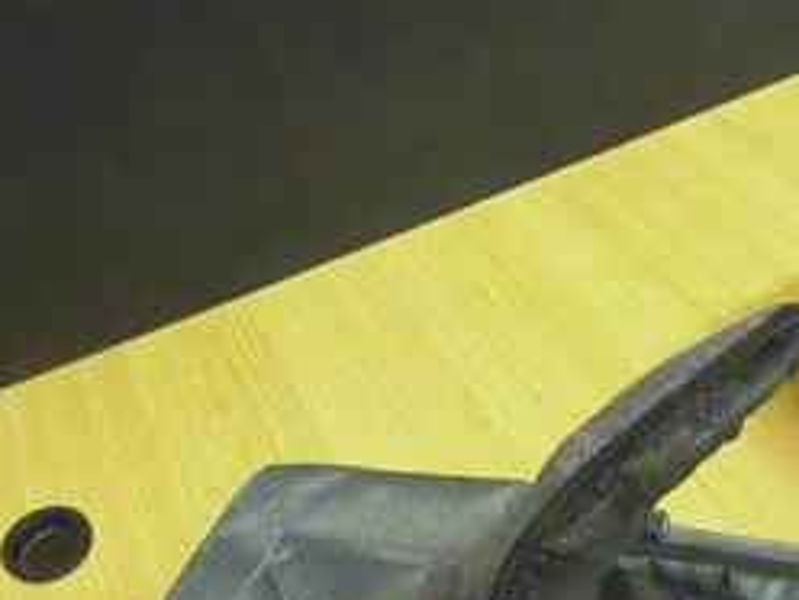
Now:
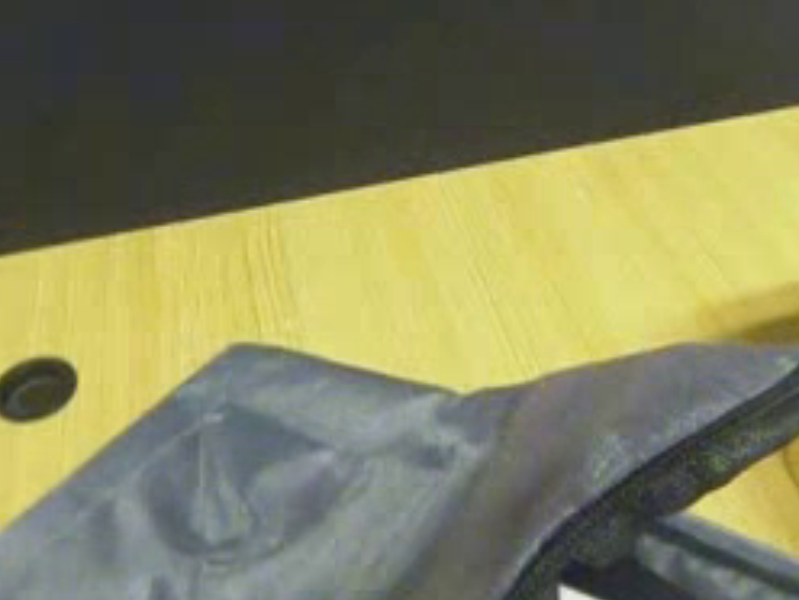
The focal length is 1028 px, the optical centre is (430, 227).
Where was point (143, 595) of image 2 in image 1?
out of view
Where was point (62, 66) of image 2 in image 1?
[2, 192]
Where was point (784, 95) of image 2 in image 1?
[727, 94]
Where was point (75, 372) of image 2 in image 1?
[84, 518]
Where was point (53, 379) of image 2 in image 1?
[62, 528]
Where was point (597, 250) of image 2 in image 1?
[598, 288]
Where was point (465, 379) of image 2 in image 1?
[519, 457]
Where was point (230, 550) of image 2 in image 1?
out of view
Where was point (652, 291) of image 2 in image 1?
[668, 322]
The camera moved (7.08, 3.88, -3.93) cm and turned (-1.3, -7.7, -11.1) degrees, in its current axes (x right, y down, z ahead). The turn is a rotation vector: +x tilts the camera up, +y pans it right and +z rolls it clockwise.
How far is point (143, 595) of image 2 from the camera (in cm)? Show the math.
Match in image 1: out of view, so can't triangulate
Depth ≈ 41.6 cm
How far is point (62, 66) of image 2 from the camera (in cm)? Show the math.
Match in image 1: (2, 192)
Lens distortion: too large to triangulate
Depth ≈ 57.8 cm
